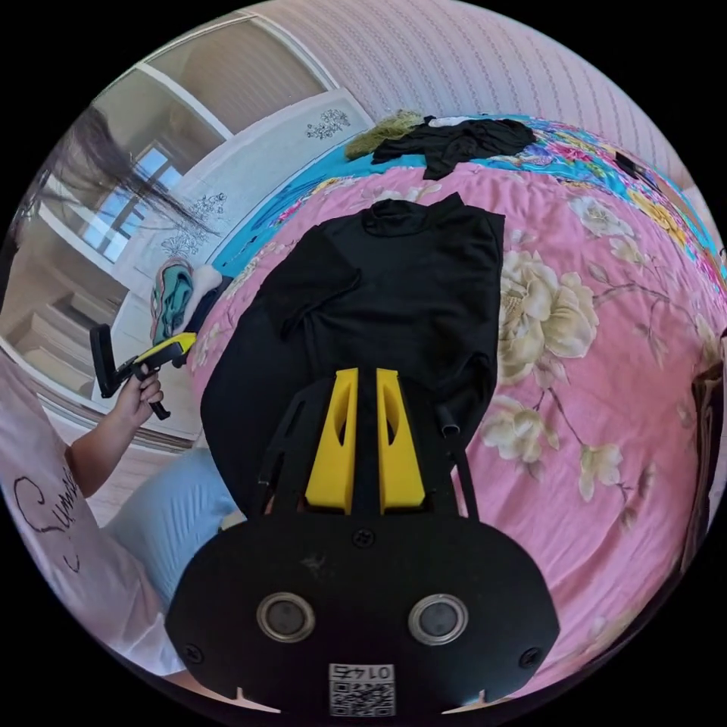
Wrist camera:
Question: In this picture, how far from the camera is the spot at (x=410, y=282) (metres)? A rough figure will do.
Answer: ~0.26m

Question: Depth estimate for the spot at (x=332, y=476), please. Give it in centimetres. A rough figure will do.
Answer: ~6cm

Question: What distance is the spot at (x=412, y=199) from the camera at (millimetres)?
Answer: ~334mm

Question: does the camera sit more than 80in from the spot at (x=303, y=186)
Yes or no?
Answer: no

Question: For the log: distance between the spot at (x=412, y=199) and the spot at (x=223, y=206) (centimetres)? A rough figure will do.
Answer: ~106cm

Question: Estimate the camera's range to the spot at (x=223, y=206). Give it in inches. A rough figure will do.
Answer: ~30in

